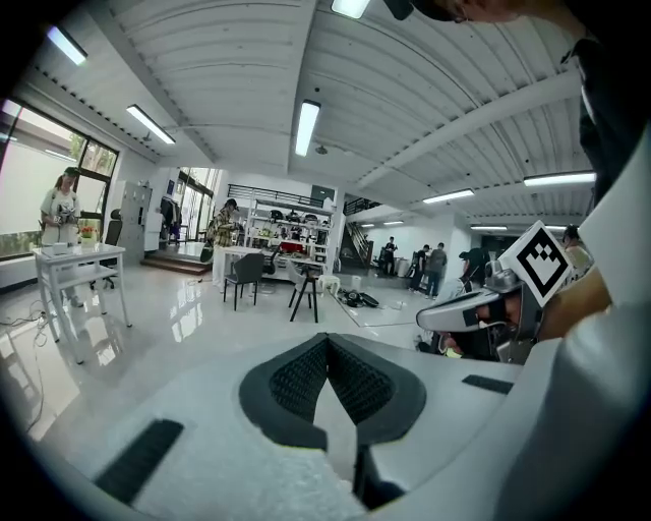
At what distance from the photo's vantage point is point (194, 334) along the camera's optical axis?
117.3cm

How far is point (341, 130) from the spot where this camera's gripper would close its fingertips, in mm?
2810

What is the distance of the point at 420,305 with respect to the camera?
3.300m

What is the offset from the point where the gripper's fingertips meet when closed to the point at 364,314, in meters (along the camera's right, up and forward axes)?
(0.653, -0.909, 2.383)

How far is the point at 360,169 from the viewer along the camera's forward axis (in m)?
3.177

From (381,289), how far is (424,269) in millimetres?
1550

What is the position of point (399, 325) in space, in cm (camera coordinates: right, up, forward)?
(117.5, -106.9, 222.0)

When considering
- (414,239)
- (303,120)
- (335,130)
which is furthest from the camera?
(414,239)

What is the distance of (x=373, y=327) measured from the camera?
82.07 inches

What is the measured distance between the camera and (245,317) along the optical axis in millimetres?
1749

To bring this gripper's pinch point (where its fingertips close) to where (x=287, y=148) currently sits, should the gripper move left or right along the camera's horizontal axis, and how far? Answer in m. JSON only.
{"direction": "left", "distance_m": 0.701}

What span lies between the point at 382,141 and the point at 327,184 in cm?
194.7

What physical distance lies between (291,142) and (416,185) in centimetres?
300.3

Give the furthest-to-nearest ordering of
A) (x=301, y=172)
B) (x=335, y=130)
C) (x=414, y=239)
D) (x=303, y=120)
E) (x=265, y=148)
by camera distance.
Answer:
1. (x=414, y=239)
2. (x=301, y=172)
3. (x=265, y=148)
4. (x=335, y=130)
5. (x=303, y=120)

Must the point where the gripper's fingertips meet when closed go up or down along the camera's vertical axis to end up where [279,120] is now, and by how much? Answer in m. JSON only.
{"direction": "up", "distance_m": 2.165}

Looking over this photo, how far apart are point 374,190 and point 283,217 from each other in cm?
274.7

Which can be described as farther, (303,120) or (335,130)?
(335,130)

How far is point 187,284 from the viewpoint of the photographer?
2.215 meters

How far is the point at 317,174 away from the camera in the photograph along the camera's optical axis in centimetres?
369.1

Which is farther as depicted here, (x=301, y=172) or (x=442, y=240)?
(x=442, y=240)

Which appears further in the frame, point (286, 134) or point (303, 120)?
point (286, 134)

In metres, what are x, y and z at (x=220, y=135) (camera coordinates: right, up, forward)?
(-2.020, 2.353, 2.139)

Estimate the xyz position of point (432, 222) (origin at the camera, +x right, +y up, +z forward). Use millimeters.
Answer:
(3770, 1274, 4732)

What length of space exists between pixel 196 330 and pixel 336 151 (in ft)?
11.410

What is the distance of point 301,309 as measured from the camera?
2.319 meters

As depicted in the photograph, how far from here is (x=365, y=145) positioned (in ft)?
7.415

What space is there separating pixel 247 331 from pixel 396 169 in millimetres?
3528
